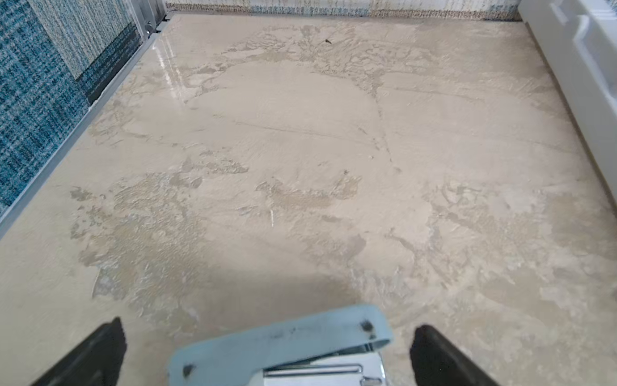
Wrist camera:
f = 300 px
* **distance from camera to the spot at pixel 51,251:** 18.5 cm
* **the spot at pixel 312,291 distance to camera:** 18.1 cm
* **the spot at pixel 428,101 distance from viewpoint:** 28.2 cm
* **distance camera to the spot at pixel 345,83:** 29.6 cm
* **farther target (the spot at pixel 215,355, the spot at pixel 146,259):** the spot at pixel 146,259
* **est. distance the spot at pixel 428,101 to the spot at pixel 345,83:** 7.6 cm
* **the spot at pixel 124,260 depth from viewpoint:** 18.4 cm
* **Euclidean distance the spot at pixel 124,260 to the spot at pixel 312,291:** 12.1 cm
